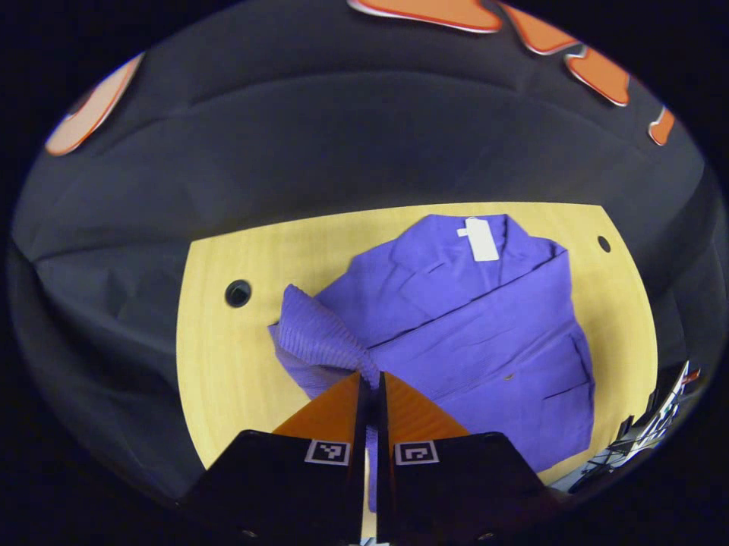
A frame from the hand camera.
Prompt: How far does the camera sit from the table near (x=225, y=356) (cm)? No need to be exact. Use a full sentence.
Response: In this image, the depth of the table near (x=225, y=356) is roughly 37 centimetres.

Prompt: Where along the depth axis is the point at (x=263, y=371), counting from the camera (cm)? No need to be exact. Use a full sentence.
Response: The point at (x=263, y=371) is at a depth of 36 centimetres.

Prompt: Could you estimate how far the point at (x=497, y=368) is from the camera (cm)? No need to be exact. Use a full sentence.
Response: The distance between the lens and the point at (x=497, y=368) is 33 centimetres.

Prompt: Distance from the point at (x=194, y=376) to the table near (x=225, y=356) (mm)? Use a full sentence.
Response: The 3D distance between the table near (x=225, y=356) and the point at (x=194, y=376) comes to 105 millimetres.

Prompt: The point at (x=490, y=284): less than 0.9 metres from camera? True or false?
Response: true

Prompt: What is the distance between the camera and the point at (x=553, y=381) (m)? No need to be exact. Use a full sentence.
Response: In camera coordinates, the point at (x=553, y=381) has a depth of 0.30 metres.

